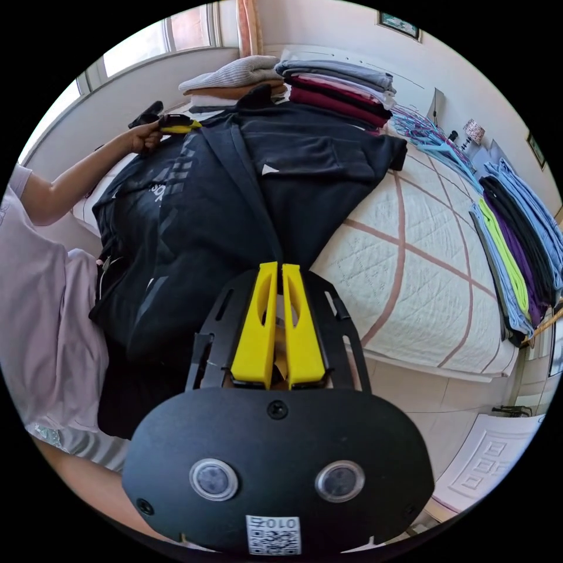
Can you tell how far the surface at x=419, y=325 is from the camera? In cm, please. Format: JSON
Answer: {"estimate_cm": 19.9}
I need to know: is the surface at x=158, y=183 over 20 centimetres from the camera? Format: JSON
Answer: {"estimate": true}
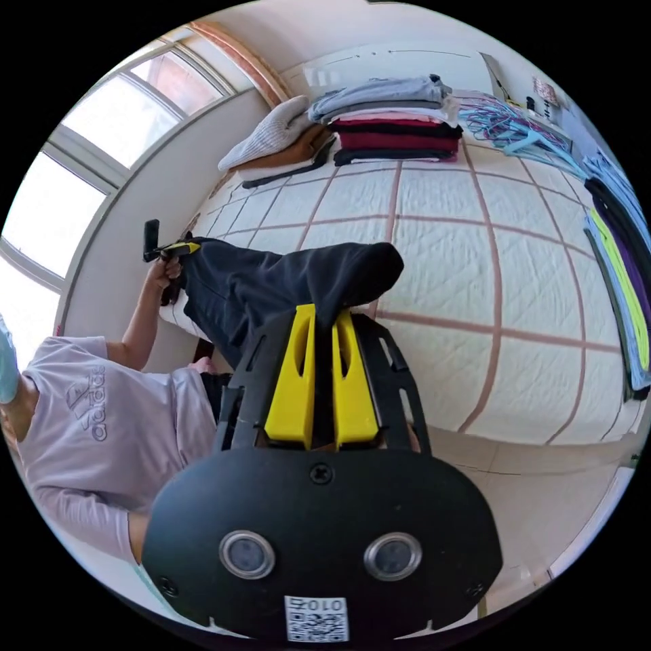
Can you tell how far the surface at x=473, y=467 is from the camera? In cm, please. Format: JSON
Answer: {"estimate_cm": 58.3}
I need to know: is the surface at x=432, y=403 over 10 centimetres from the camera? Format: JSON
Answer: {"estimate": true}
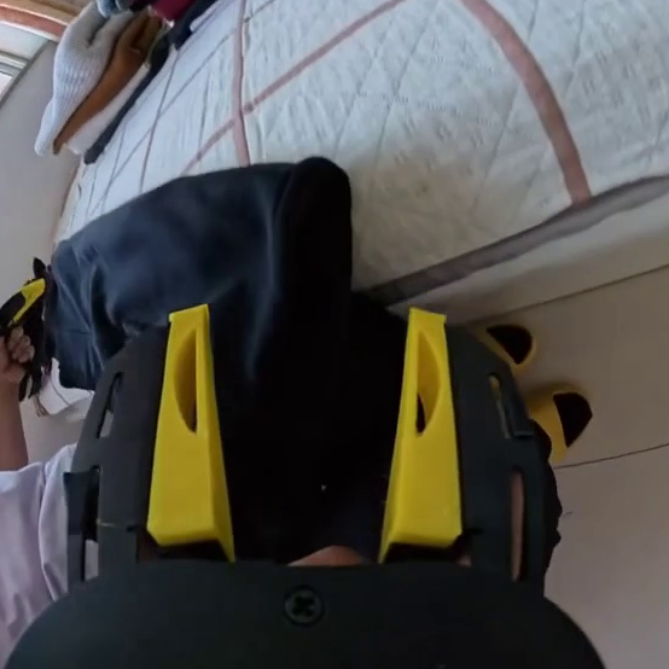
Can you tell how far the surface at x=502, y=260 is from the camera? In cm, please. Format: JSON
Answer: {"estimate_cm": 22.2}
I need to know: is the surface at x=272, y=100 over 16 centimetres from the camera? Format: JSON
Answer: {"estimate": true}
